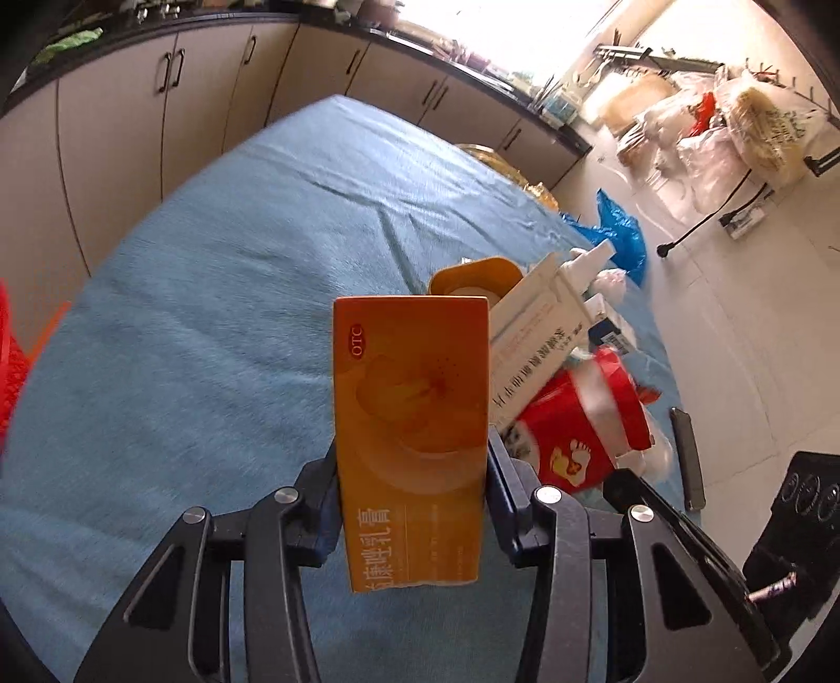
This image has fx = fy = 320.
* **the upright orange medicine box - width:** 45 millimetres
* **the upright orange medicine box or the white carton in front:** the upright orange medicine box
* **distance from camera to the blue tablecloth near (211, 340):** 135 millimetres
